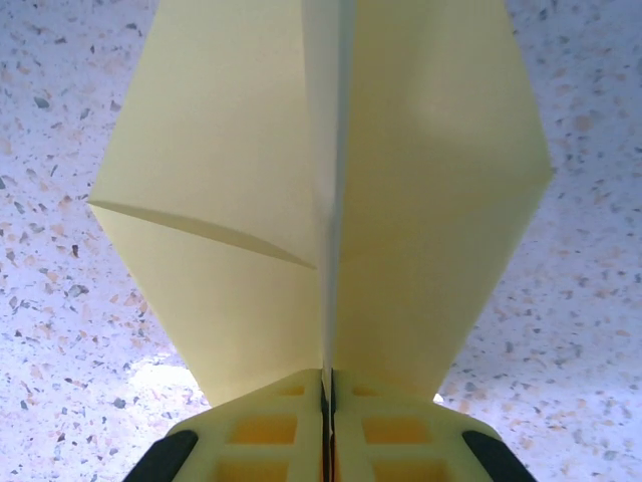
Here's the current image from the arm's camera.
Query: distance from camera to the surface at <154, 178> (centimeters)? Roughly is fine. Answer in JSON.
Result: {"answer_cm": 10}
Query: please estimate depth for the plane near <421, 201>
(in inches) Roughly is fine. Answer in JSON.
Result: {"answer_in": 4}
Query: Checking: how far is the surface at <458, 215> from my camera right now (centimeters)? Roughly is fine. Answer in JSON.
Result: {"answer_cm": 10}
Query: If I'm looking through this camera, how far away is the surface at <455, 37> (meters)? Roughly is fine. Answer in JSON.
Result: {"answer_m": 0.10}
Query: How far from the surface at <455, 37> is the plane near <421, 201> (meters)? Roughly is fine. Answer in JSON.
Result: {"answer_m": 0.04}
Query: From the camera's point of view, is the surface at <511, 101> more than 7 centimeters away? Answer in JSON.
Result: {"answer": true}
